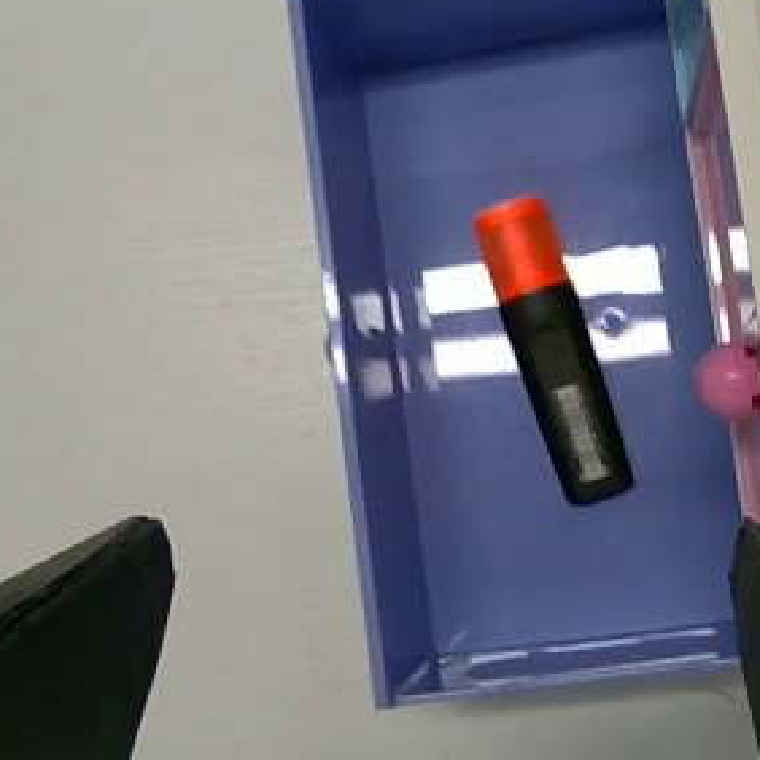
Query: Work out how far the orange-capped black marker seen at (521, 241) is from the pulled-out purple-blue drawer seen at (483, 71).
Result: 2.9 inches.
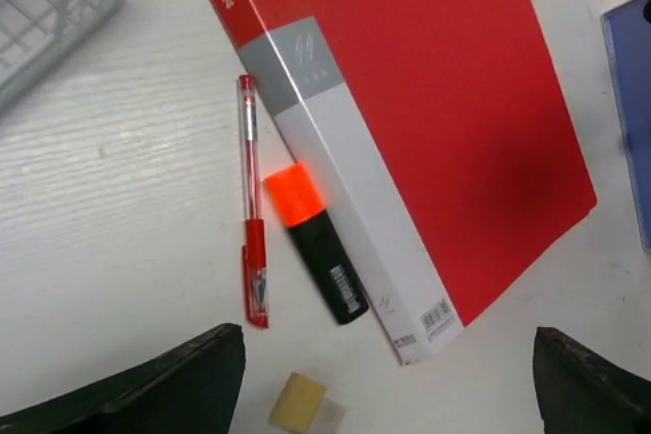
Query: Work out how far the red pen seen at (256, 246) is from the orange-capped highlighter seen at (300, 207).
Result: 1.4 inches.
